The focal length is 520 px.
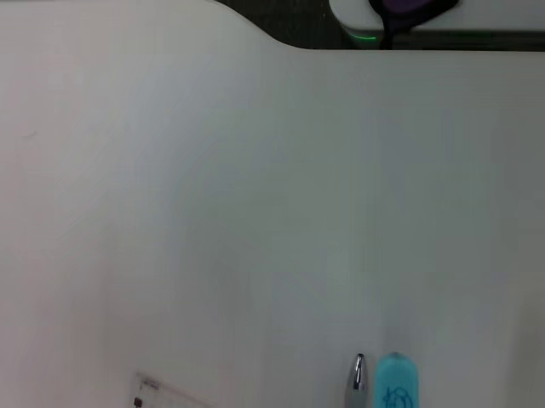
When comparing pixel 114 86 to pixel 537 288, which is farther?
pixel 114 86

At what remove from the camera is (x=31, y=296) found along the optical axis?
322 millimetres

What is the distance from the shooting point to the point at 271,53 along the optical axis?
25.8 centimetres

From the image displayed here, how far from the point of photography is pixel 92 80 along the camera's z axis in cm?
28.7

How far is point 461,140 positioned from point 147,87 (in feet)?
0.529

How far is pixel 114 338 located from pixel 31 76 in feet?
0.523

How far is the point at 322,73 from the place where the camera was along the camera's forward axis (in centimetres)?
25.3

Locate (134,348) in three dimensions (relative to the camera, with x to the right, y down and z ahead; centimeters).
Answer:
(-7.8, 8.4, 30.8)

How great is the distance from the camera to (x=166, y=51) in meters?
0.273

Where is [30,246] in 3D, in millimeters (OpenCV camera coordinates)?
(-143, 25, 316)

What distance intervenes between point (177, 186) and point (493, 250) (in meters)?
0.162

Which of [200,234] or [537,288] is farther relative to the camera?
[200,234]

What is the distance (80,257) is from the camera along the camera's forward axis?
0.308 metres

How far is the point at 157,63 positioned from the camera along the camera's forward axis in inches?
10.83

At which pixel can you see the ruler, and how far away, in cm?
(151, 388), 30.8 cm

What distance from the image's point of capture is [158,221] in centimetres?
29.0

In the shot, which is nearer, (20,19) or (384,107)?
(384,107)

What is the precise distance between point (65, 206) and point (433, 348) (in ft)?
0.710
